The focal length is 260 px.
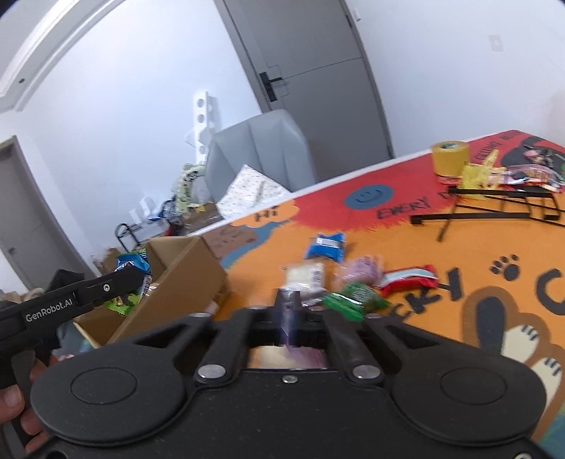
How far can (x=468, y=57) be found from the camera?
618mm

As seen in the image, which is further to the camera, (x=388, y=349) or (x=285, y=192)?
(x=285, y=192)

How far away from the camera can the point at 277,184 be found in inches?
43.22

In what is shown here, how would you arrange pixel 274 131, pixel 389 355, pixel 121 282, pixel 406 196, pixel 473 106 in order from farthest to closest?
pixel 274 131 → pixel 473 106 → pixel 406 196 → pixel 121 282 → pixel 389 355

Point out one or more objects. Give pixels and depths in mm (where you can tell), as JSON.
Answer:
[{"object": "purple snack packet", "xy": [304, 353]}, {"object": "black wire rack", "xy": [494, 205]}, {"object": "yellow tape roll", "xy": [450, 157], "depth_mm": 412}, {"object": "box", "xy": [187, 279], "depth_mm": 318}]

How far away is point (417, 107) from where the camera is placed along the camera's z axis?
4.018ft

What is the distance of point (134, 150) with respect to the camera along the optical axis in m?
1.90

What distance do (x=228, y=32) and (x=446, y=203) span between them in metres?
1.92

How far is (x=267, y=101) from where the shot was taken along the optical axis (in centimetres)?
177.8

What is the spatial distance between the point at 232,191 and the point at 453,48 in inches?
43.32

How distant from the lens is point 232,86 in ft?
5.60

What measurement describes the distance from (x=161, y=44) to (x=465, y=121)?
207.3cm

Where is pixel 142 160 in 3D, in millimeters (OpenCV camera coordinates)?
(-1256, -616, 1944)

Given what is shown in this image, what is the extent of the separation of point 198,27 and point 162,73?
1.476 ft

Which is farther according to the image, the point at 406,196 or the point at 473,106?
the point at 473,106

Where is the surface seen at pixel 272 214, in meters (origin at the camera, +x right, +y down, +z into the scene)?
(-0.038, -0.041, 0.572)

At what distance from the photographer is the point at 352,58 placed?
1.61 meters

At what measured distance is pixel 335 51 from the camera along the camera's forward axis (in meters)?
1.58
